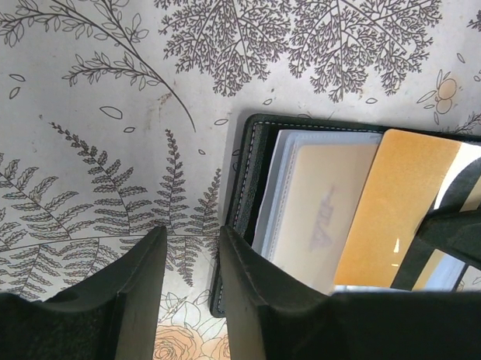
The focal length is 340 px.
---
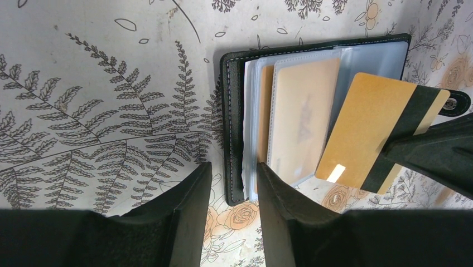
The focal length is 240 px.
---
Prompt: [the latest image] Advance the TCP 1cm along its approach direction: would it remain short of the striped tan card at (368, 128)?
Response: yes

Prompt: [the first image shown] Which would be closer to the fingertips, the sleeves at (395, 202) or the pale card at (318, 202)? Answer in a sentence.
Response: Weighing the sleeves at (395, 202) against the pale card at (318, 202), the one closer to the hand is the pale card.

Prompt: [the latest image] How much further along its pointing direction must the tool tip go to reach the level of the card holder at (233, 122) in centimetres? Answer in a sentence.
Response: Moving straight along its axis, the tool tip reaches the level of the card holder at (233, 122) after 1.3cm.

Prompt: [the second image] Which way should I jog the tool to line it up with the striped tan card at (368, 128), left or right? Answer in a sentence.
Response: In the photo, the striped tan card at (368, 128) is found to the right of the gripper.

